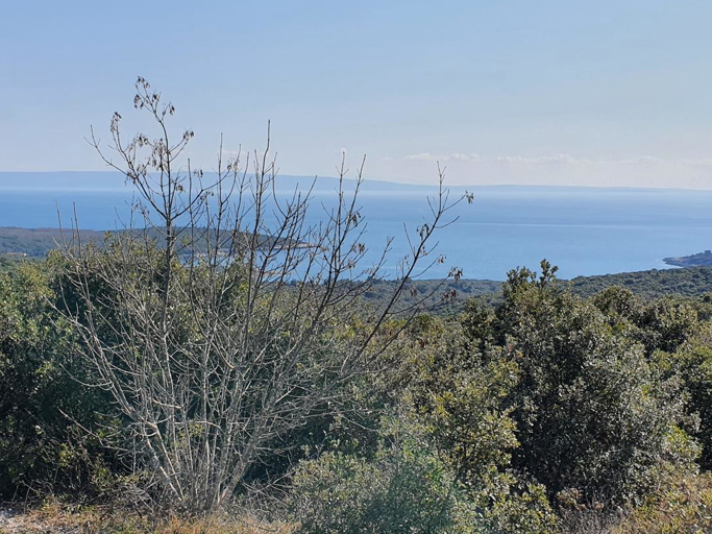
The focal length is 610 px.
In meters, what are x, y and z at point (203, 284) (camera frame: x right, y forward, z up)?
(-1.87, 7.48, -0.22)

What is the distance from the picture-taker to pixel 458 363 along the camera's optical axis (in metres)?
9.84

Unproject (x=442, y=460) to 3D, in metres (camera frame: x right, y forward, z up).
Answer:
(0.84, 5.85, -1.88)

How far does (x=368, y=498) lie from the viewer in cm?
500

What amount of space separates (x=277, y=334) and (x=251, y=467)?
240 centimetres

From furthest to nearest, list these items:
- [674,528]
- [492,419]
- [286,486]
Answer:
[286,486]
[492,419]
[674,528]

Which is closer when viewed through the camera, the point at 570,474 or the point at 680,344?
the point at 570,474

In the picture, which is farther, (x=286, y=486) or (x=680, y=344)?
(x=680, y=344)

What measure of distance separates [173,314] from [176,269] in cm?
71

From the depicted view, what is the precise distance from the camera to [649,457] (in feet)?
25.4

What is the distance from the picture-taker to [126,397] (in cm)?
814

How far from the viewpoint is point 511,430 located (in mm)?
6871

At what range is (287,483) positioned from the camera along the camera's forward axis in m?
8.20

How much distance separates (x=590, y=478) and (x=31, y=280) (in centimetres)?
907

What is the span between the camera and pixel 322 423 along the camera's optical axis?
27.7ft

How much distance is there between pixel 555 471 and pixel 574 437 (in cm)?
55

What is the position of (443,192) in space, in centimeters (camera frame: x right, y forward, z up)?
(87, 605, 73)

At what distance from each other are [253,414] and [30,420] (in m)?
3.51

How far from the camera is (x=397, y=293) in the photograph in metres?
6.33

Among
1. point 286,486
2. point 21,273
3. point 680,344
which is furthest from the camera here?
point 680,344

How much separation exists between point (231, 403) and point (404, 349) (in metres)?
3.13

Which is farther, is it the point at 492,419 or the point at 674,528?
the point at 492,419

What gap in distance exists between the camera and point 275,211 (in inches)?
258
